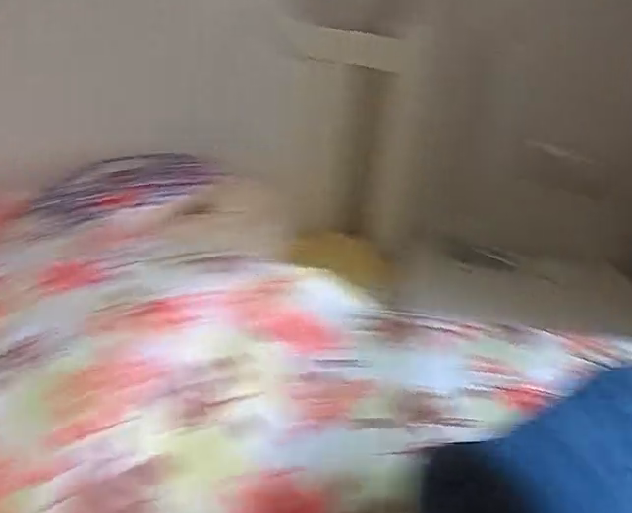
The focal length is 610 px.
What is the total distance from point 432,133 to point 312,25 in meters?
0.344

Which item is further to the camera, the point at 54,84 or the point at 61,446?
the point at 54,84

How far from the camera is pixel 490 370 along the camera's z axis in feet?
1.796

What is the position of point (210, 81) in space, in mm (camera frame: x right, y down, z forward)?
(-236, -370, 1239)

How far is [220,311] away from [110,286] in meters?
0.105

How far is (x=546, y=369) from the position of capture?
0.553 metres

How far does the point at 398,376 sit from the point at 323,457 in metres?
0.132

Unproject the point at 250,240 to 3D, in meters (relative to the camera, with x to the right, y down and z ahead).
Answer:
(-0.120, -0.031, 1.097)

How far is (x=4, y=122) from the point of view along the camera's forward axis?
1315mm

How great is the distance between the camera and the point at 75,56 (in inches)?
49.16

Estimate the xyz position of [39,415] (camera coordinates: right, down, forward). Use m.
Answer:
(-0.190, 0.092, 0.366)

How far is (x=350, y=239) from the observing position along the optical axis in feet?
4.232

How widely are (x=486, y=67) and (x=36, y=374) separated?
3.494ft

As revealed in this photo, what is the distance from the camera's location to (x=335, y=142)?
1.250 metres

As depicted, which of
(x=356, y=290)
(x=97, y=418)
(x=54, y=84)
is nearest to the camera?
(x=97, y=418)

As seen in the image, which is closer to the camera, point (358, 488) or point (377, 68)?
point (358, 488)

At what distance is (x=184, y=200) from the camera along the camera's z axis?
1068 millimetres

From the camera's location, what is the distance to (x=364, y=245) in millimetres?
1284

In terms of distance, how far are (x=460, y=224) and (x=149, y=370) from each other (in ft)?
3.211

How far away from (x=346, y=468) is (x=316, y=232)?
3.014 ft

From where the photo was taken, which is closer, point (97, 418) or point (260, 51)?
point (97, 418)

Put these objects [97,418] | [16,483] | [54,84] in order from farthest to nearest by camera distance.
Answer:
[54,84]
[97,418]
[16,483]

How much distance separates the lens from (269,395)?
1.551ft
